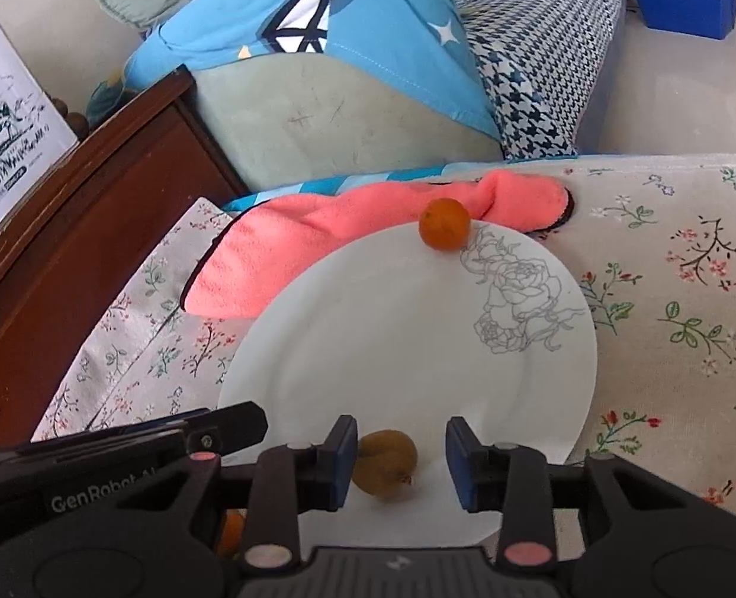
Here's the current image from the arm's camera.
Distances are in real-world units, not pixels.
Euclidean point (464, 114)–point (541, 339): 22 centimetres
sensor-to-point (464, 114) distance: 33 centimetres
point (607, 192) camera depth: 25 centimetres
point (383, 288) z-depth: 27 centimetres
depth diff point (391, 89) - point (541, 339): 14 centimetres
